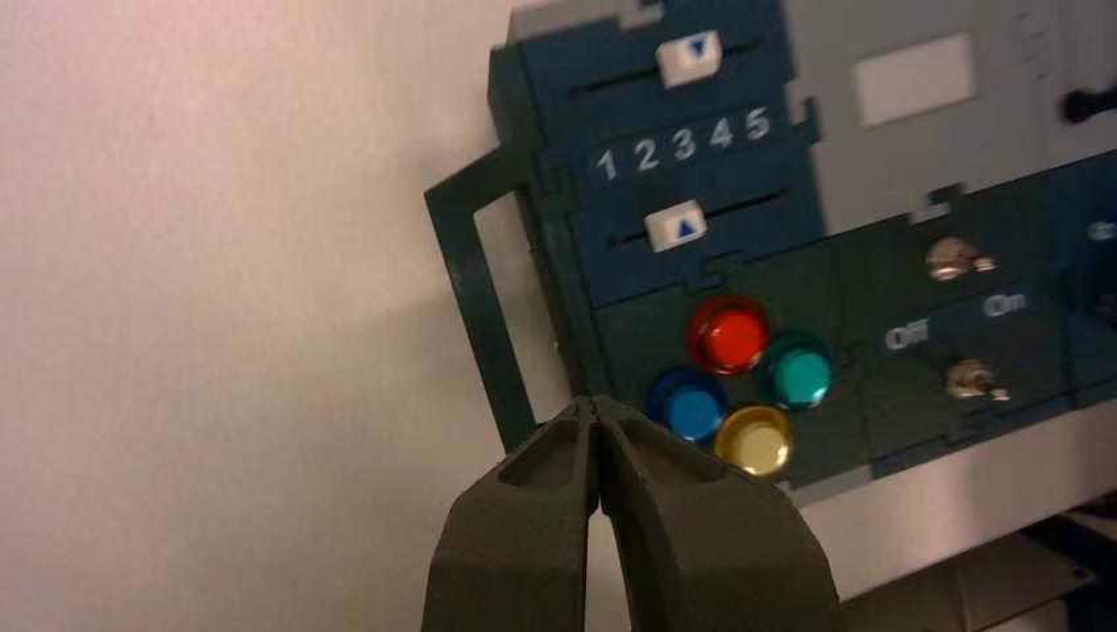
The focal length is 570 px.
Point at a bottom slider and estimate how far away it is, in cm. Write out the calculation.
Location: (676, 227)
Edges: (650, 235), (703, 216)
Span in pixels = √((703 − 650)² + (235 − 216)²) = 56 px
True span ≈ 2.0 cm
Depth = focal length × true span / span in pixels = 570 × 2.0 / 56 = 20.4 cm
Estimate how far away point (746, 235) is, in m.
0.22
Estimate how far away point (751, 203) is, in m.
0.22
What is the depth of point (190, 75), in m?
0.27
